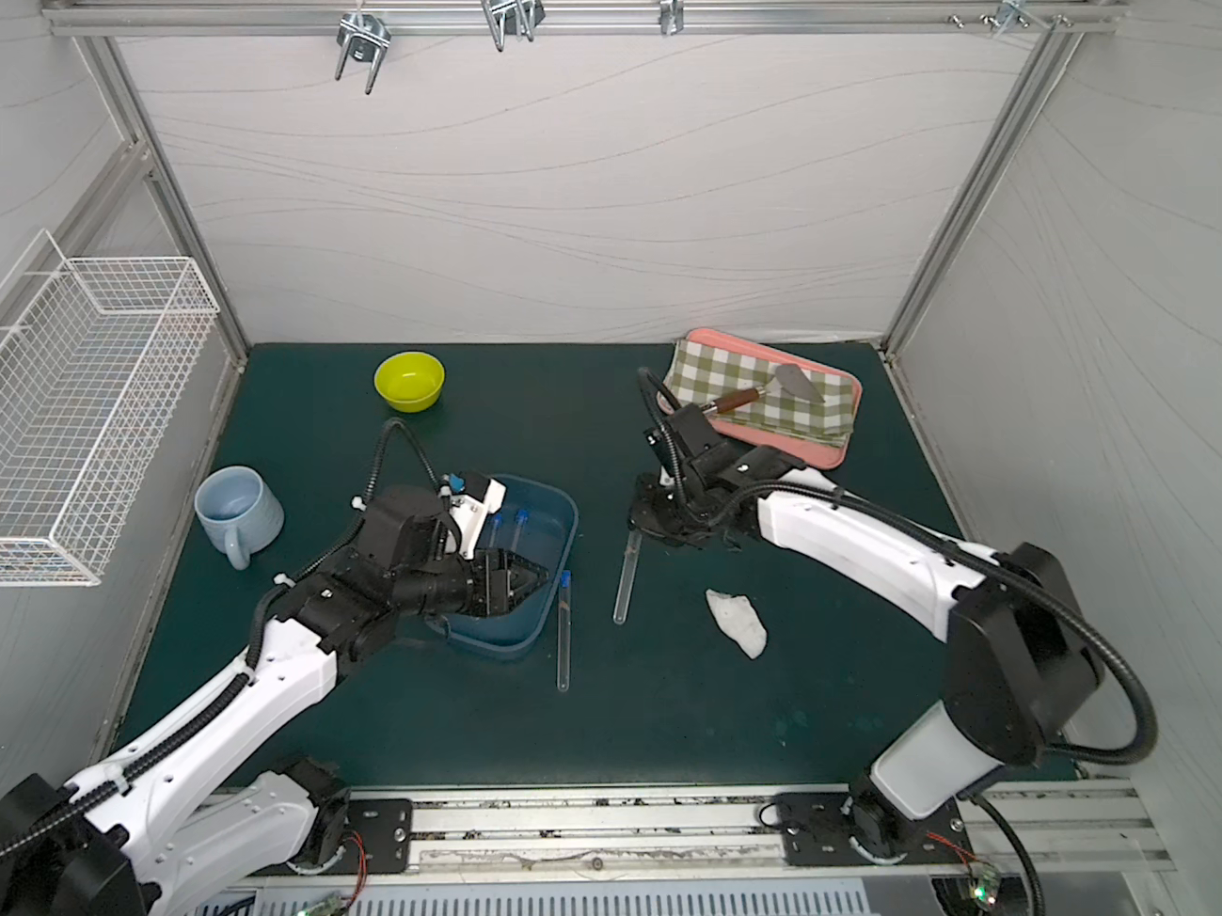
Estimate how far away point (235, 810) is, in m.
0.574
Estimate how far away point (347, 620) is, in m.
0.566
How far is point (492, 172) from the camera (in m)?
1.007
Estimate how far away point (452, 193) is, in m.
1.060
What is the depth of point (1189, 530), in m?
0.709
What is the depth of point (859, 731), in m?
0.824
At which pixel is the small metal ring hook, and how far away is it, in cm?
(673, 10), 79.5 cm
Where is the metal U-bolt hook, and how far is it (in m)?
(363, 36), 0.816 m
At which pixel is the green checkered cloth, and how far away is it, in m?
(714, 371), 1.199 m
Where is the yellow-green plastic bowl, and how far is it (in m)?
(408, 381), 1.151 m
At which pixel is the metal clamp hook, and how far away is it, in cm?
(519, 2), 77.0 cm
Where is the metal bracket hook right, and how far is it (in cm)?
(1013, 7), 78.1 cm
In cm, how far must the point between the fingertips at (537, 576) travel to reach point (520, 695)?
19.6
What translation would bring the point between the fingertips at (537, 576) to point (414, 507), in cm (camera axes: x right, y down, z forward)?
-11.0, -9.8, -14.4
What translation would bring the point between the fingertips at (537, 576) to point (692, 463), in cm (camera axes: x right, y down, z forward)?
15.4, -13.3, -8.5
